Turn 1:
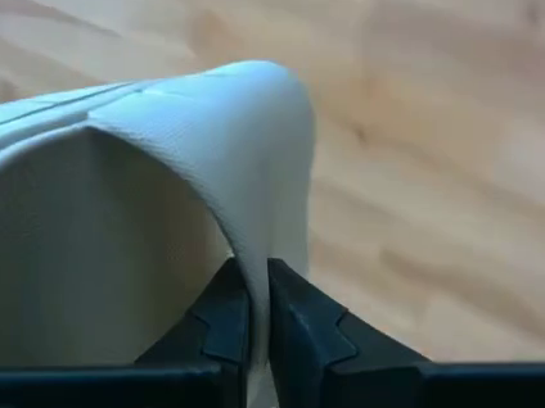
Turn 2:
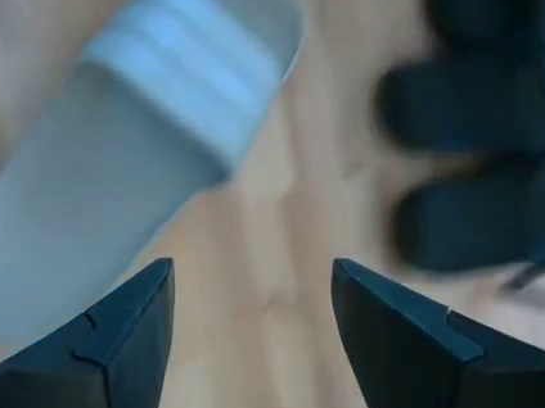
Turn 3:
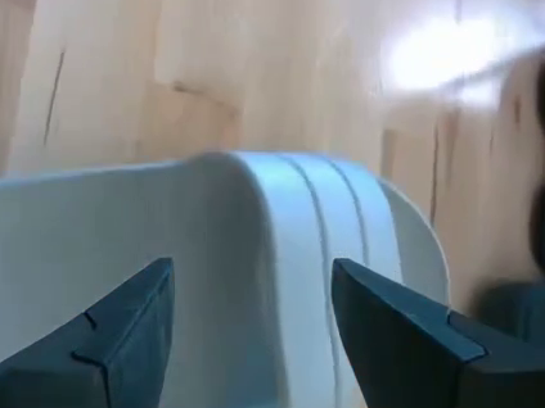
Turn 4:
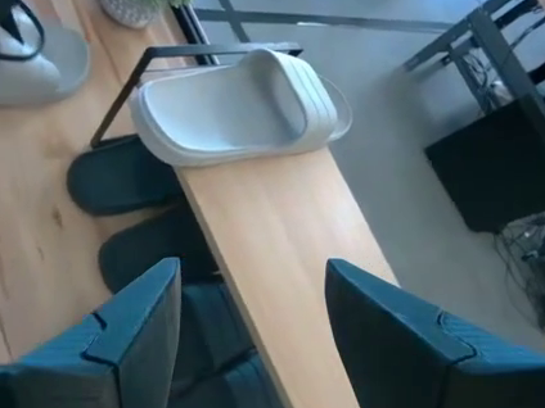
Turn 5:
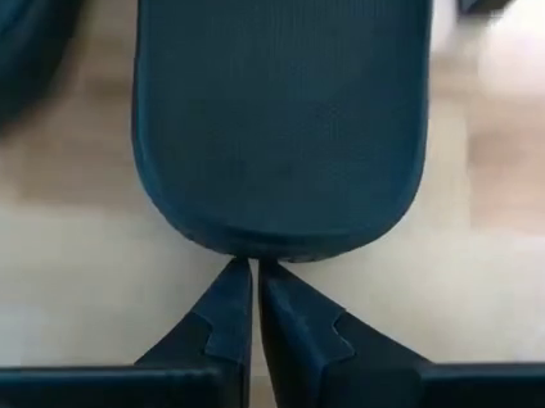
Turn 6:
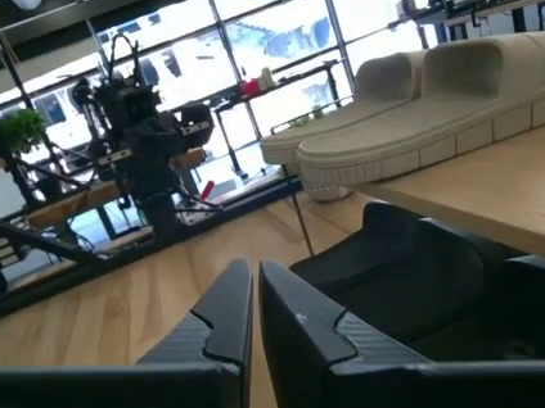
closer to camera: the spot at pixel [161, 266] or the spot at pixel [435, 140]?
The spot at pixel [435, 140].

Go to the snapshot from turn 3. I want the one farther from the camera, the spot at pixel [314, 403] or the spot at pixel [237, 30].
The spot at pixel [237, 30].

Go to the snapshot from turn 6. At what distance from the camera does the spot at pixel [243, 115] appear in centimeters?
429.0 cm.

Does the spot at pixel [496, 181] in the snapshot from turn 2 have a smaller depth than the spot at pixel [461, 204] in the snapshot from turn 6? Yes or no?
No.

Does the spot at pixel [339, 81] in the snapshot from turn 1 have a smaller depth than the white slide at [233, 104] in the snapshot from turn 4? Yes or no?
Yes.

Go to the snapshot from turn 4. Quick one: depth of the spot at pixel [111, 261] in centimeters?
41.1 cm.

